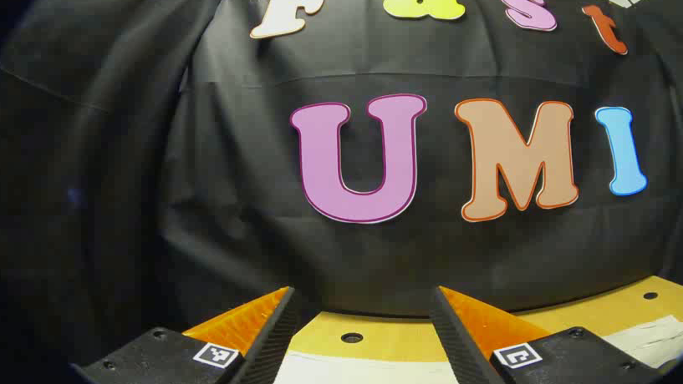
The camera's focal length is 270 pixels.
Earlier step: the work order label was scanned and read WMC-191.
Query: What's the distance from my viewpoint to the black cloth wall near [418, 253]?
Result: roughly 0.612 m
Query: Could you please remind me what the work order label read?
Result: The work order label read WMC-191.
Query: How far off is the black cloth wall near [418, 253] from the yellow wooden table near [385, 339]?
Result: roughly 0.259 m
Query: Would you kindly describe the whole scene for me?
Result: A gripper with black and orange jaws points towards a black cloth backdrop decorated with colourful cut-out letters. Below the backdrop is a yellow surface with dark round holes and some white areas. Nothing is held between the jaws.
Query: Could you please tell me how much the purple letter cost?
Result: I can't tell its price from the photo.
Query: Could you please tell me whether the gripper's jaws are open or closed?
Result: The gripper's jaws are open, with a wide gap between them.
Query: Tell me if point [280, 47] is beyond 0.4 m from the camera.
Result: yes
